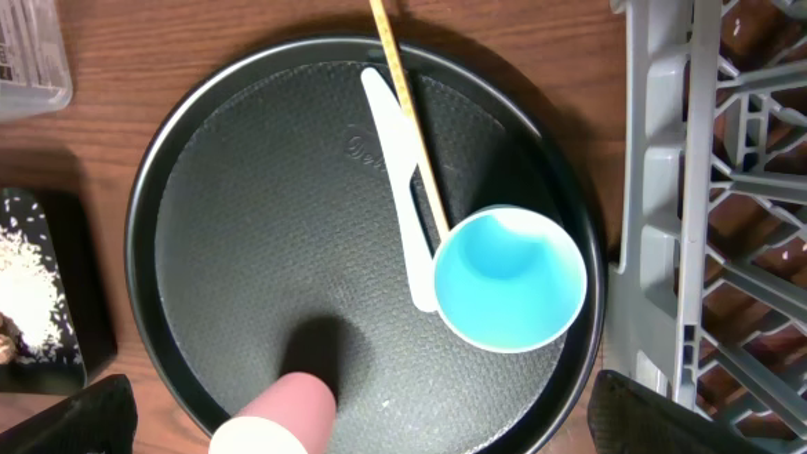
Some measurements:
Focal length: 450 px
Operator: From the wrist cam's point of view, where is the utensil at [391, 123] relative to the gripper's aim, horizontally and vertically?
[A] right: 1.8 cm / down: 2.1 cm
[B] right: 1.8 cm / up: 2.1 cm
Robot: [B]
Operator: Left/right offset of the round tray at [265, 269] with respect to the end effector?
[A] left: 7.8 cm
[B] right: 7.8 cm
Robot: [A]
Operator: Give the along-axis distance from the fingertip plane to the utensil at [391, 123].
[A] 112.8 cm
[B] 51.4 cm
[C] 247.3 cm
[D] 23.5 cm
Robot: [D]
Operator: How far forward along the approach axis does the round tray sit relative to the gripper's fingertips?
[A] 38.5 cm
[B] 9.9 cm
[C] 15.6 cm
[D] 24.5 cm
Robot: [D]
